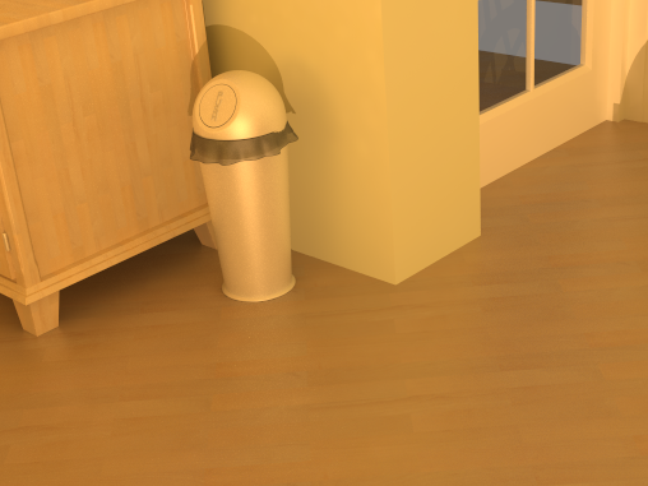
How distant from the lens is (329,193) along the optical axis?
2.78 m

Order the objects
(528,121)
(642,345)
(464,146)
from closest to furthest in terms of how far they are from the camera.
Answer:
(642,345)
(464,146)
(528,121)

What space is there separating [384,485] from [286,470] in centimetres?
19

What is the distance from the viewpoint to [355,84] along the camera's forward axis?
259cm

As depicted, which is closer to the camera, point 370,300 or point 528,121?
point 370,300

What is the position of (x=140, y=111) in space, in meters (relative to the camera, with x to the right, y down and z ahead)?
(-0.44, -0.31, 2.73)

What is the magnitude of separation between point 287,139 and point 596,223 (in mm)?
884

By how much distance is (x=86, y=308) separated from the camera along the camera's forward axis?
9.01ft

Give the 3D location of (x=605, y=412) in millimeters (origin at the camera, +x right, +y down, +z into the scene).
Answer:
(542, 327, 2178)

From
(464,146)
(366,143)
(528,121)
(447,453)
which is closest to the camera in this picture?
(447,453)

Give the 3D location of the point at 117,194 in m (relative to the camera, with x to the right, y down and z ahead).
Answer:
(-0.50, -0.12, 2.74)

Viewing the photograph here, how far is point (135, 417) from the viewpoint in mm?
2285

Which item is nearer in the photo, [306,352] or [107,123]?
[306,352]

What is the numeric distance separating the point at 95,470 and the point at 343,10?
113cm

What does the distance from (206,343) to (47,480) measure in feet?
1.80

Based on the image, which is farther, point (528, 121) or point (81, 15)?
point (528, 121)

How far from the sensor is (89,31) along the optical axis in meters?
2.57

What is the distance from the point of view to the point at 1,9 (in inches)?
98.3

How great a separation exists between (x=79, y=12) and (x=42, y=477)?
102 cm

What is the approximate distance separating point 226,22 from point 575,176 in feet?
3.64

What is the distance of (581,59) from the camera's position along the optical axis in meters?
3.48

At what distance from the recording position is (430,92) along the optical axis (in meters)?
2.65

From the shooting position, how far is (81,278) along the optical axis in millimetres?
2660
